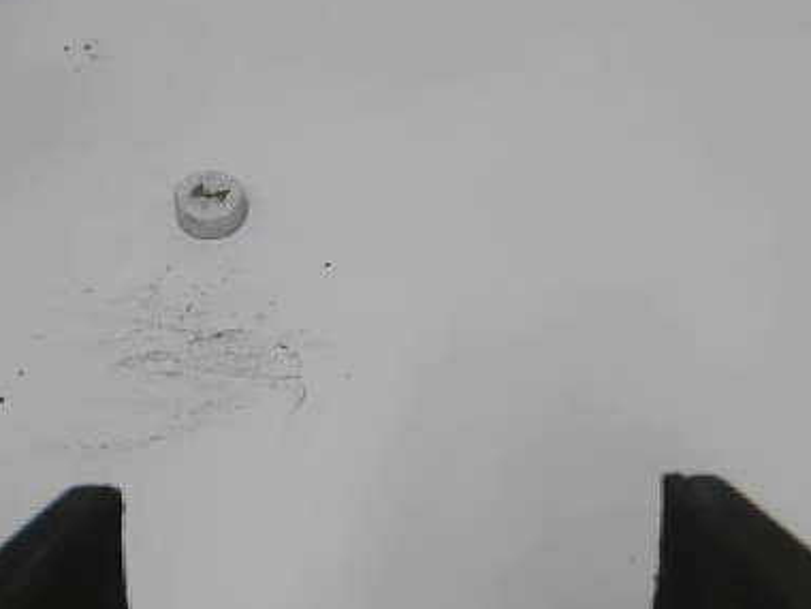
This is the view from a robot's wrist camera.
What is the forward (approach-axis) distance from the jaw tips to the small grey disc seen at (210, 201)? 33.3 centimetres ahead.
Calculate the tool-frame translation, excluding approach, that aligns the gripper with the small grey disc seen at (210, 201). Move 7.5 centimetres to the left and 5.7 centimetres down.
